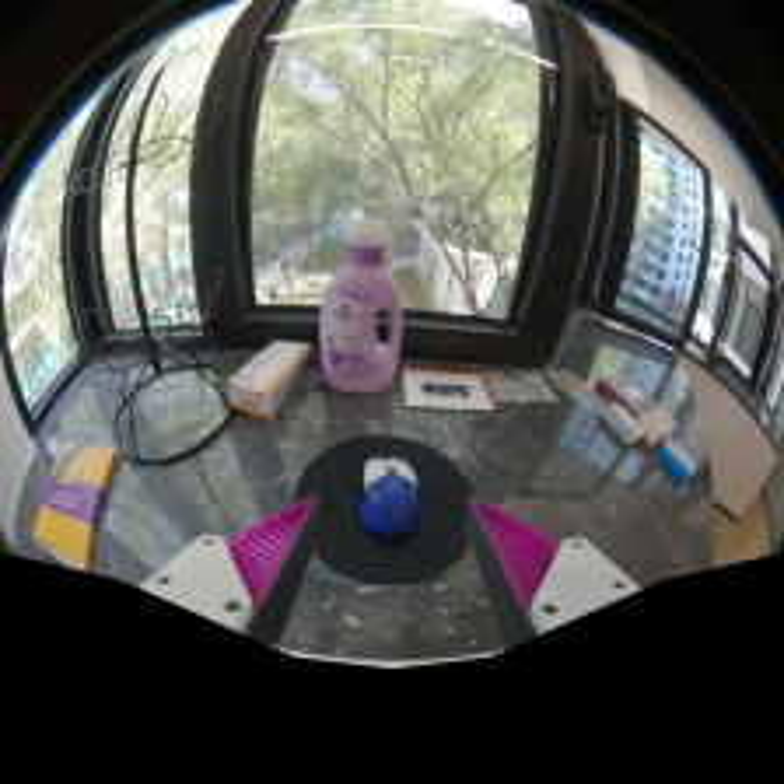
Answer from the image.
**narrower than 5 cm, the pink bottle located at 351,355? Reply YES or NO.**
NO

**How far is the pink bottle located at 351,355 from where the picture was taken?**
~0.470 m

